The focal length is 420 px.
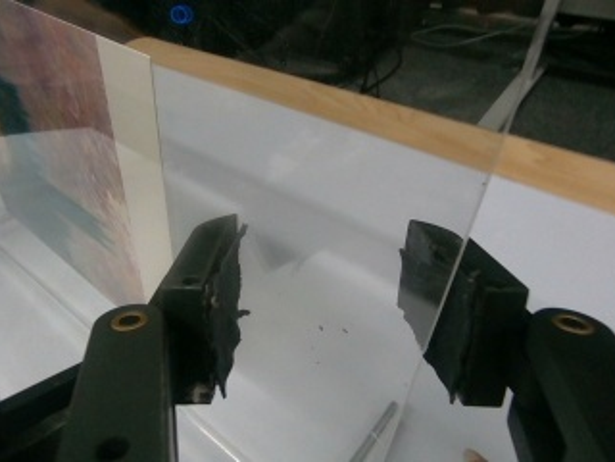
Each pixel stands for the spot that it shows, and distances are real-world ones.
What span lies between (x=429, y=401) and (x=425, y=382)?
1.1 cm

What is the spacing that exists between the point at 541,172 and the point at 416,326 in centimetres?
33.6

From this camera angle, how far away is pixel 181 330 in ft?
0.245

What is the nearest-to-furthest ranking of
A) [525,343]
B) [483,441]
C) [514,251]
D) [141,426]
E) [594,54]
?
[141,426] → [525,343] → [483,441] → [514,251] → [594,54]

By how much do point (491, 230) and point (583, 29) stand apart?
1.915 meters

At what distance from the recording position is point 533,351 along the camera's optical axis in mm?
69

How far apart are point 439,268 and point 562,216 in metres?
0.274

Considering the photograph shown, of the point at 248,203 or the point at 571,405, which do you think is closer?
the point at 571,405

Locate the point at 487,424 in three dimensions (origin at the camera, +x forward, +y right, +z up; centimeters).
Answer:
(21.5, 9.0, -9.7)

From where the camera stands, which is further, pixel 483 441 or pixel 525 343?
pixel 483 441

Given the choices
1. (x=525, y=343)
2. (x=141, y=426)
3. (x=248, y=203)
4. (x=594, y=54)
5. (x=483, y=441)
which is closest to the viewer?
(x=141, y=426)

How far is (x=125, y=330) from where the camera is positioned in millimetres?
66

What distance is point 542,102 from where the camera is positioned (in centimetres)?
148.0

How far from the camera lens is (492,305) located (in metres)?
0.075

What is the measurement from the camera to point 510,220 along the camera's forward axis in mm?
303

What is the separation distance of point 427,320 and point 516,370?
0.017 meters

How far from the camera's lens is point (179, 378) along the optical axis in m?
0.077

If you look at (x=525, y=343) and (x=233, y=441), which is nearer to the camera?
(x=525, y=343)

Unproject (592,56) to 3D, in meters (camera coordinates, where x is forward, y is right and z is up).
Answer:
(1.614, 1.061, 0.649)

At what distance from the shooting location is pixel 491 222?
30.3cm

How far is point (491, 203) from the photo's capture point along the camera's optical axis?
0.314 metres

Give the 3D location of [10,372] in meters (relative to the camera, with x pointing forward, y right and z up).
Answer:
(0.243, -0.182, -0.087)
